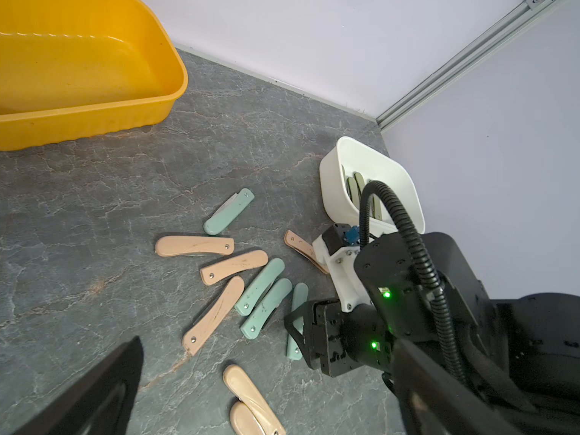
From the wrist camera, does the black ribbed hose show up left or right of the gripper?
right
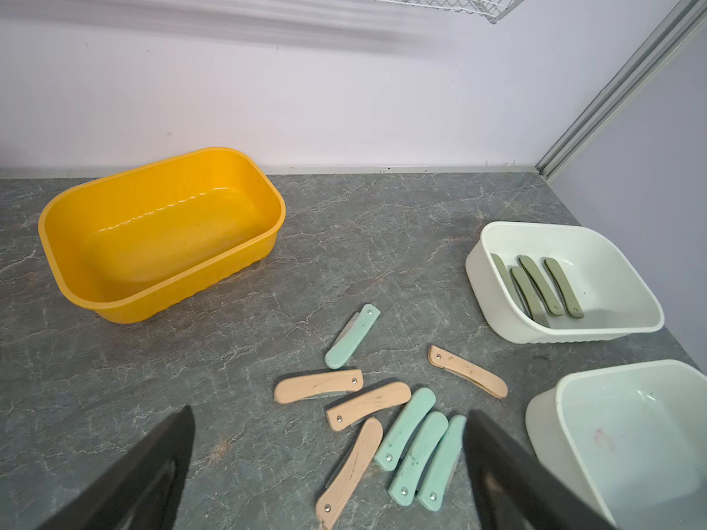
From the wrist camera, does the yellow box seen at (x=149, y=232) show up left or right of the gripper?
left
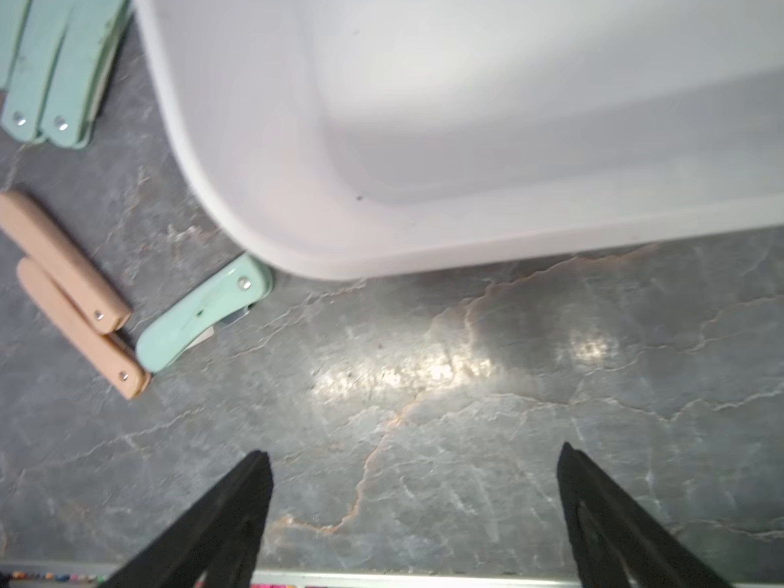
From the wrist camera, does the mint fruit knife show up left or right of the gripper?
left
